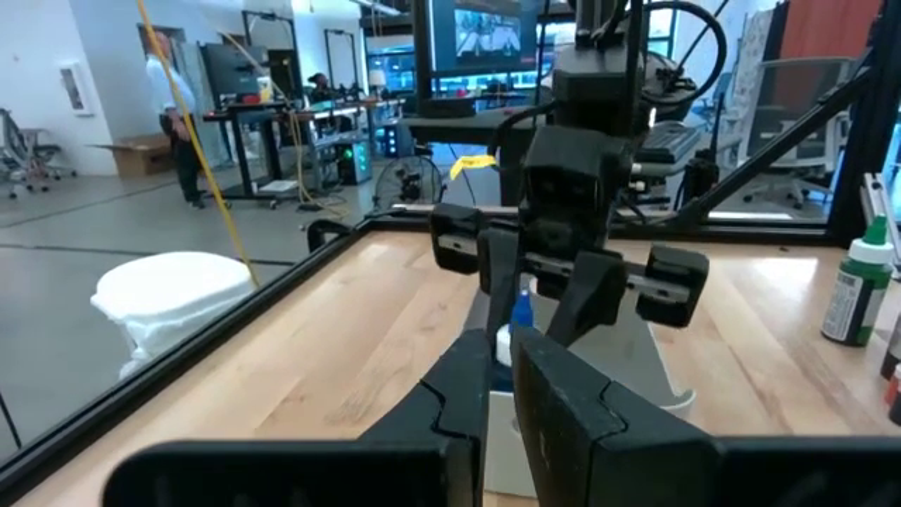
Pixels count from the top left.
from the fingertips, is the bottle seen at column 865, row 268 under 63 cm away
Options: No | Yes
Yes
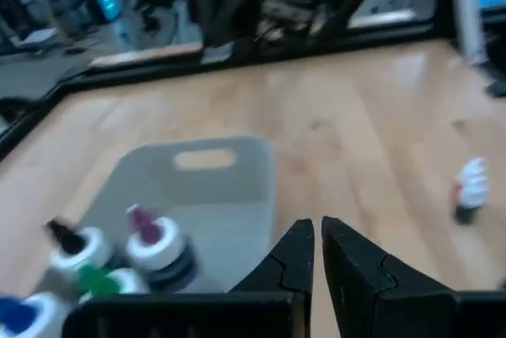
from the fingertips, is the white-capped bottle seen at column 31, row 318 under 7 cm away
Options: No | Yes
No
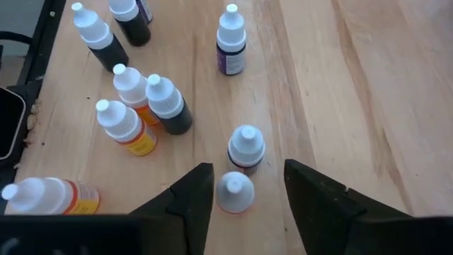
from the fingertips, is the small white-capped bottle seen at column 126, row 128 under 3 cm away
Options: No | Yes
No
